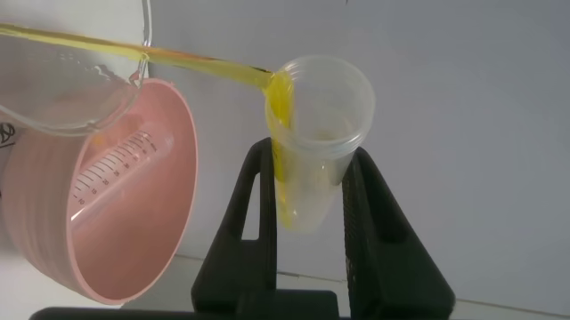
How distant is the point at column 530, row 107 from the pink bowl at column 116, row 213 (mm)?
Around 380 mm, point to point.
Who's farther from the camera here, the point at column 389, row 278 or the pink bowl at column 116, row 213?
The farther one is the pink bowl at column 116, row 213.
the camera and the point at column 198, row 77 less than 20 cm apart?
no
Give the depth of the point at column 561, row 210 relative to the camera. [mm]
It's roughly 302 mm from the lens.
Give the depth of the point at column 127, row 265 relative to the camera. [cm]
It's about 20.8 cm away.
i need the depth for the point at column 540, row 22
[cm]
Somewhere near 24.3 cm.
